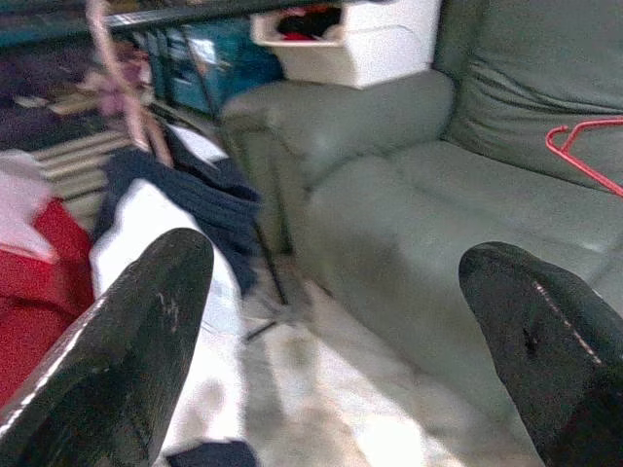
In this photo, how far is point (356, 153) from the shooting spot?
98.5 centimetres

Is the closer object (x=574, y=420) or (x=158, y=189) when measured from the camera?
(x=574, y=420)

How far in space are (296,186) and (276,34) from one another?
1.514 ft

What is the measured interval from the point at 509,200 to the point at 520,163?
0.667 feet

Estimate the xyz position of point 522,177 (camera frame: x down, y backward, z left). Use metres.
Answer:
(-0.138, -0.967, -0.507)

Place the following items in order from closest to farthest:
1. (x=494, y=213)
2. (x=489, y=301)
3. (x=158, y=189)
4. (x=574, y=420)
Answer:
(x=574, y=420) < (x=489, y=301) < (x=158, y=189) < (x=494, y=213)

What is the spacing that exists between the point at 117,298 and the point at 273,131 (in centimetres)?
100.4

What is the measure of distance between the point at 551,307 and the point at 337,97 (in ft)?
3.268

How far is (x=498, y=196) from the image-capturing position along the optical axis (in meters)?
0.888

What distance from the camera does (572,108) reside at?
3.041 ft

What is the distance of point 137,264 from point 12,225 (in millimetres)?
377

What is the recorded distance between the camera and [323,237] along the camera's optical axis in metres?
0.970

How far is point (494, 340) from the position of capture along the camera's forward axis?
0.089 m

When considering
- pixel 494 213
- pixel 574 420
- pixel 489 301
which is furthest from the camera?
pixel 494 213

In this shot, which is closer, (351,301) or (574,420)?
(574,420)

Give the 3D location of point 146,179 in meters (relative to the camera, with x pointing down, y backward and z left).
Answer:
(-0.040, -0.292, 0.125)

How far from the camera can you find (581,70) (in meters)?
0.900

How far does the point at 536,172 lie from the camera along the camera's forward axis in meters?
0.989

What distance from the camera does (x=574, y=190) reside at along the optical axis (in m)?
0.910

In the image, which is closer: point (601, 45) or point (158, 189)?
point (158, 189)

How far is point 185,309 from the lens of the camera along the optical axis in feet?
0.268

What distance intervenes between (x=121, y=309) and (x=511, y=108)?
1.155 metres

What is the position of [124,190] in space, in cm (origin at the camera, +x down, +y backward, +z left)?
(-3.1, -28.2, 13.7)
